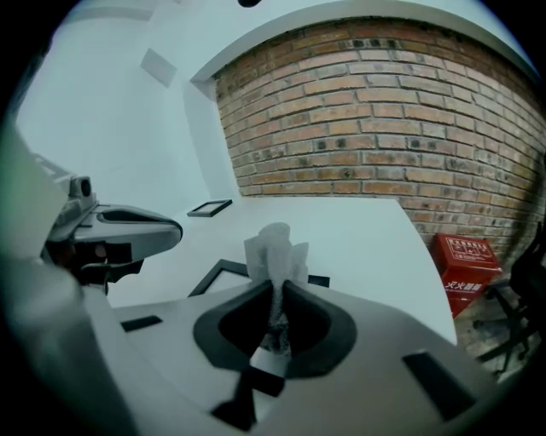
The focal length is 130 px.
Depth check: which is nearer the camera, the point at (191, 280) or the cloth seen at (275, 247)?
cloth seen at (275, 247)
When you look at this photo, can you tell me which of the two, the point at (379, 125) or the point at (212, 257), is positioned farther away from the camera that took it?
point at (379, 125)
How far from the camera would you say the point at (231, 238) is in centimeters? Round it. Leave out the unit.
25
